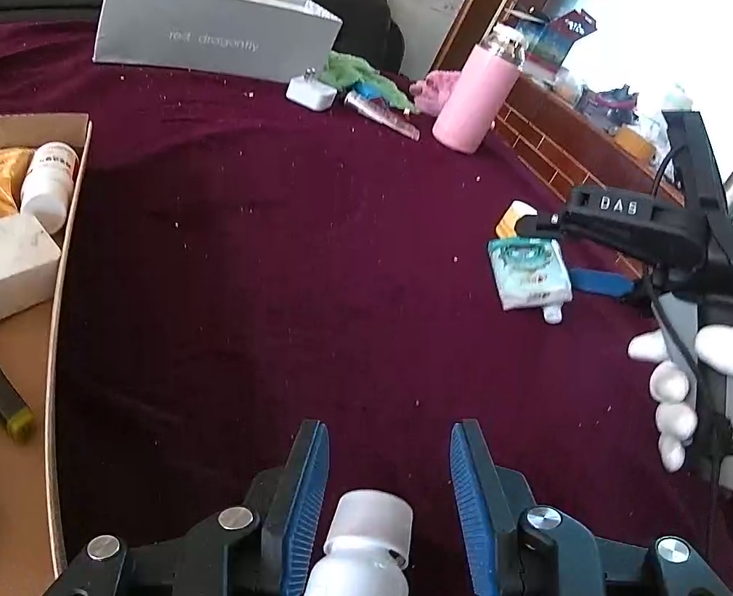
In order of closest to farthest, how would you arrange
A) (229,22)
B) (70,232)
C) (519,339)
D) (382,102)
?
(70,232), (519,339), (229,22), (382,102)

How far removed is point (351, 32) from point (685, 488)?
1638 mm

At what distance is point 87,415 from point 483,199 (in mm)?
426

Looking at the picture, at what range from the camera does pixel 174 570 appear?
65mm

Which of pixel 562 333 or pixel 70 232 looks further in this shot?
pixel 562 333

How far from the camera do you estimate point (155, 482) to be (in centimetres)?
14.2

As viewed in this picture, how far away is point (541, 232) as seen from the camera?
0.275 metres

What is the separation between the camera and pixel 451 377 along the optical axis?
0.244m

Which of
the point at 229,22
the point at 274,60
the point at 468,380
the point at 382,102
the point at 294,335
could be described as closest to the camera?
the point at 294,335

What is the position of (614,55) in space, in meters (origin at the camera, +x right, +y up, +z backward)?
(0.755, 0.765, -1.075)

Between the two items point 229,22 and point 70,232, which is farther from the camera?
point 229,22

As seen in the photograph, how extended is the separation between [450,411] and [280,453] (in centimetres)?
9.6

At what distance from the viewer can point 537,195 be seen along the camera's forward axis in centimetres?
54.7

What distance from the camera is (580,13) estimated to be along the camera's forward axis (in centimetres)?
103.2

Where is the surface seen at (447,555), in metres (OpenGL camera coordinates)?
(0.034, -0.108, -0.163)

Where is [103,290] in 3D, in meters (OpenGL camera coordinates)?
(-0.132, 0.005, -0.195)

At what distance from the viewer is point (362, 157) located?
1.392ft

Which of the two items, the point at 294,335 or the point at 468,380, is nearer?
the point at 294,335

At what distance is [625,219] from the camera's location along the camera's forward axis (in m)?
0.207

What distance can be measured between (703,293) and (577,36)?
1.357m

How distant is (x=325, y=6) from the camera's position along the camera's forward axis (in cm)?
134.7

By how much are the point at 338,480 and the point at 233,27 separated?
18.91 inches

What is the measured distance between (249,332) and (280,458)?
69 millimetres
